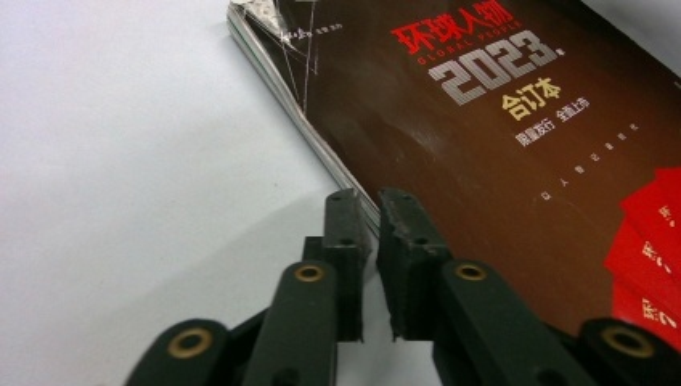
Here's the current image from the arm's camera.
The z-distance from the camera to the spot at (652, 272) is twelve centimetres.
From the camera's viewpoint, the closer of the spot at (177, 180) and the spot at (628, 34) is the spot at (177, 180).
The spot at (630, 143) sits seventeen centimetres from the camera.
